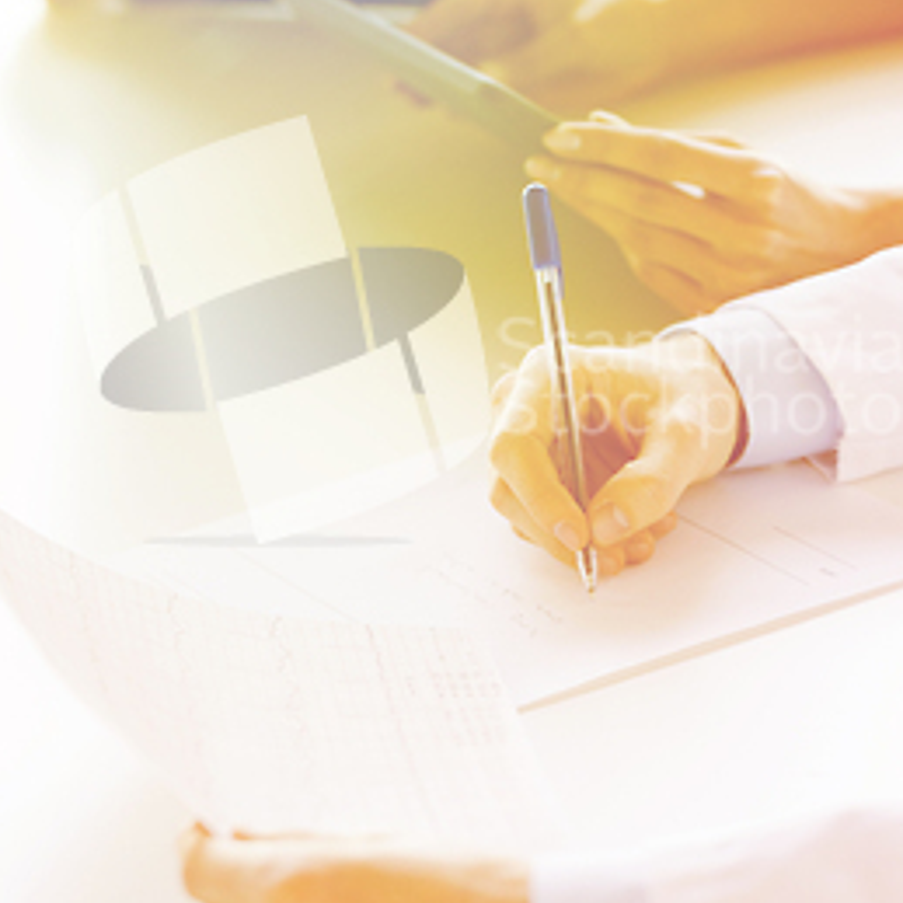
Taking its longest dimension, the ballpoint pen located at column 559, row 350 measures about 15.1 centimetres.
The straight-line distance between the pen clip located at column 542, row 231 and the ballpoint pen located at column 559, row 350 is 4.6 centimetres.
